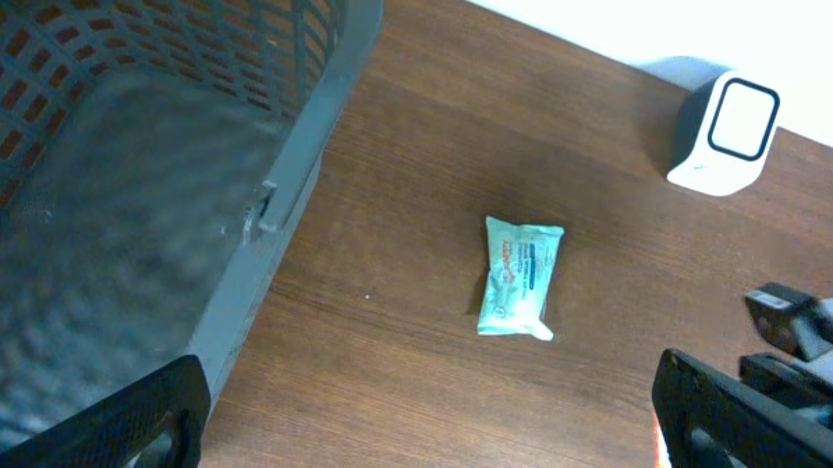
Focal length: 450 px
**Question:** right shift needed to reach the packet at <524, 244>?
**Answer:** Yes.

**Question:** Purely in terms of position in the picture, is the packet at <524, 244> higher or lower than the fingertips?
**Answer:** In the picture, the packet at <524, 244> appears higher than the fingertips.

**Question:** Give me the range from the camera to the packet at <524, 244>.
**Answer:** Close to 492 millimetres.

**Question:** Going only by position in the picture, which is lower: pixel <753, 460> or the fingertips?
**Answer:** Pixel <753, 460> is lower in the picture.

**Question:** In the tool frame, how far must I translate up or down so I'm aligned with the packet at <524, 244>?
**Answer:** You'd move 169 millimetres down.

